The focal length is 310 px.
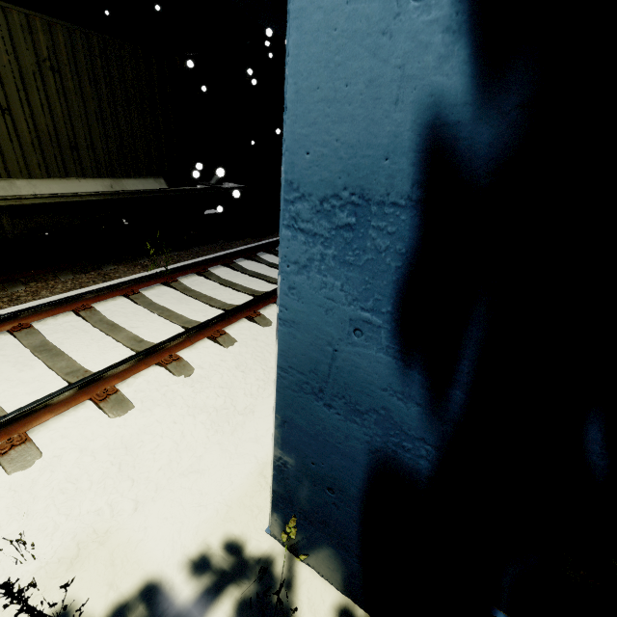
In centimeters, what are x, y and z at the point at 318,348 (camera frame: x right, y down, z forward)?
(5, 19, 143)

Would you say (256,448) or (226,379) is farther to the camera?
(226,379)

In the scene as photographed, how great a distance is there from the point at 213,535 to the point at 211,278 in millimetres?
4809

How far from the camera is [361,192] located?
107 centimetres

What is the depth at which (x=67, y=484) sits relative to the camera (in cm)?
245

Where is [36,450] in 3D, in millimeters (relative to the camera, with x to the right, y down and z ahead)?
(-2307, 1205, 2613)

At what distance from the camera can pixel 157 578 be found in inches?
81.1

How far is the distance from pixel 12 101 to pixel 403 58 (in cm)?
691

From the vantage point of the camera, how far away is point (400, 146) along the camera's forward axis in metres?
0.96

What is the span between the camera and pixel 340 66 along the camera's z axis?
97 cm

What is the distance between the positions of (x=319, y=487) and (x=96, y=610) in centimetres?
159

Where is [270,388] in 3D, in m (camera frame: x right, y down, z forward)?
(-0.47, 0.97, 3.78)

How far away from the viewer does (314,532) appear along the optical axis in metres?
1.99

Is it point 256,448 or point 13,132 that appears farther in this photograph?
point 13,132

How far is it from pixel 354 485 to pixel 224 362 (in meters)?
2.68

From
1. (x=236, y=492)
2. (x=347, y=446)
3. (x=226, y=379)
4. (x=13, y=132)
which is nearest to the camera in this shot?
(x=347, y=446)

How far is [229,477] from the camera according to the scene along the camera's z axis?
273 cm

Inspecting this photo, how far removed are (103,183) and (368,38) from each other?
23.1 feet

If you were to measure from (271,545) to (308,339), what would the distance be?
184 cm

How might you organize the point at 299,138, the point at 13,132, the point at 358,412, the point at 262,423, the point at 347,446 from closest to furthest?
the point at 299,138, the point at 358,412, the point at 347,446, the point at 262,423, the point at 13,132

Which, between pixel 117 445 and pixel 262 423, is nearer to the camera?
pixel 117 445

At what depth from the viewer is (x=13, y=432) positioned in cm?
268

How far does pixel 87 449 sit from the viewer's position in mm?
2721
